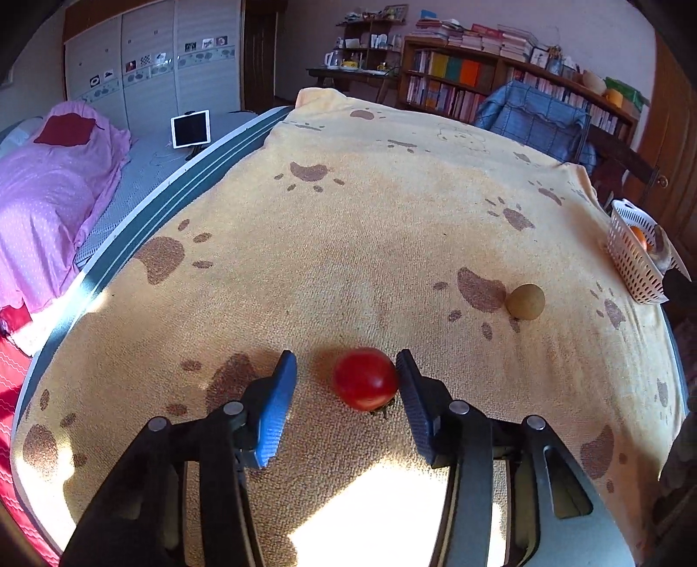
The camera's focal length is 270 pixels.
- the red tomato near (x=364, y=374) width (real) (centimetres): 3
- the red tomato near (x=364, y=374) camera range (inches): 4
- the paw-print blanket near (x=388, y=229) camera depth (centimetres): 21
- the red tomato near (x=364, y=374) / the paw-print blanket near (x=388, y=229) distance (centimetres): 14
